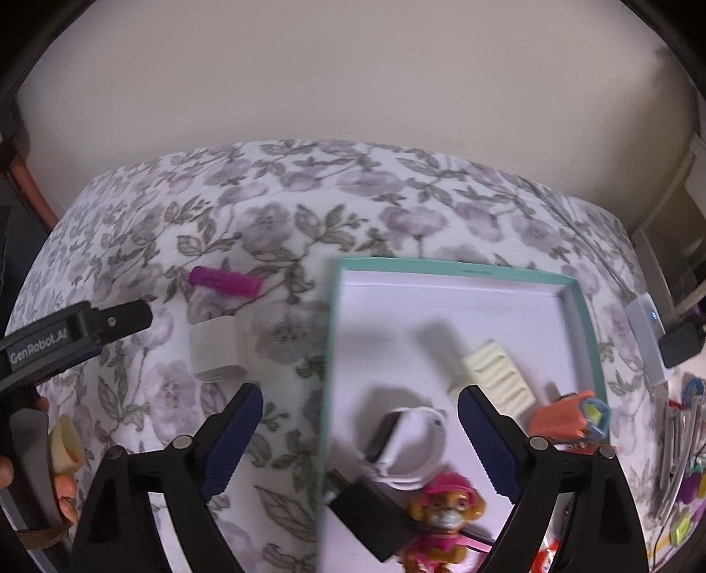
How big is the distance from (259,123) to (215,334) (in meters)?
0.355

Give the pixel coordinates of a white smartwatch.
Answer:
(410, 436)

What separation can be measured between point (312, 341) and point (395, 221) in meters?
0.147

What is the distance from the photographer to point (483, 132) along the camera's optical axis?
0.295 meters

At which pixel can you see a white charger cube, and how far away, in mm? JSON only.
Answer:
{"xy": [216, 347], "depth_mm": 178}

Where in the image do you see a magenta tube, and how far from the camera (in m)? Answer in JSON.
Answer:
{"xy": [225, 282], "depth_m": 0.224}

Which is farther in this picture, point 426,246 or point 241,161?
point 241,161

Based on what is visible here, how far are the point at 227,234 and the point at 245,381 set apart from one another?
164 millimetres

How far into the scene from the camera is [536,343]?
0.201m

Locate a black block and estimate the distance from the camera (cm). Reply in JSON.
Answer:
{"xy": [375, 511], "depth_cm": 11.8}

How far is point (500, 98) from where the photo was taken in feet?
0.797

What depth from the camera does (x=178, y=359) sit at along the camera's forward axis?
0.652 ft

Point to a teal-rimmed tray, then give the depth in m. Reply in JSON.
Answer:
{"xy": [463, 269], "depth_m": 0.209}

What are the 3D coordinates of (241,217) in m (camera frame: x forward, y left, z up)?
(0.273, 0.132, 0.105)

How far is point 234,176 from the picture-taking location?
1.033 ft

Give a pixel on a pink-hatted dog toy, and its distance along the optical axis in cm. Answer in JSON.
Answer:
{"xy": [446, 515], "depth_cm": 11.4}

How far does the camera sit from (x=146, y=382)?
187 millimetres

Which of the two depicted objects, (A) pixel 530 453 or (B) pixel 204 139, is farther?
(B) pixel 204 139

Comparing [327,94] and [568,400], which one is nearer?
[568,400]

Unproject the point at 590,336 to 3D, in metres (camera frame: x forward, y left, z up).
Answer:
(0.178, -0.210, -0.023)

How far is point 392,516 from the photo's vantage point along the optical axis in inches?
4.54

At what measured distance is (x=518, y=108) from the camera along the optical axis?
246mm

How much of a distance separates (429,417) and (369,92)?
0.387 meters
